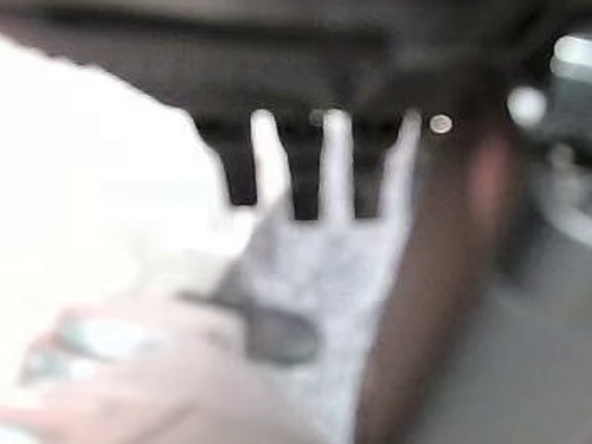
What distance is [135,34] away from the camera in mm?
58

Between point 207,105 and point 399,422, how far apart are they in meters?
0.060

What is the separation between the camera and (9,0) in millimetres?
56

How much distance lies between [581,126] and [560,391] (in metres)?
0.034

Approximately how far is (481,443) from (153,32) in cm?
7.2

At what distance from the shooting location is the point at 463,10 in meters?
0.048

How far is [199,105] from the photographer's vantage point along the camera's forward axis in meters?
0.083

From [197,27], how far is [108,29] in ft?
0.033

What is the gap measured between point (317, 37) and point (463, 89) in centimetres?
2.1

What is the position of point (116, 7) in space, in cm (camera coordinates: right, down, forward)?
(-1.7, -2.1, 5.4)

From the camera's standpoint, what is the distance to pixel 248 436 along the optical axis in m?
0.125

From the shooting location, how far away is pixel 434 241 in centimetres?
6.9

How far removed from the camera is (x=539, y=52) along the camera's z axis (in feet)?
0.168

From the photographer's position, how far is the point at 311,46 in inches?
2.19

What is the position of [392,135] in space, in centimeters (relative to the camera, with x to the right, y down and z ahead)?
(2.4, -2.1, 12.4)

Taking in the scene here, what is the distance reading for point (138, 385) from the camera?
0.470ft

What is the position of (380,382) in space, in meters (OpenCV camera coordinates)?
(0.015, 0.028, 0.085)

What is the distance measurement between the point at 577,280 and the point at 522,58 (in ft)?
0.078
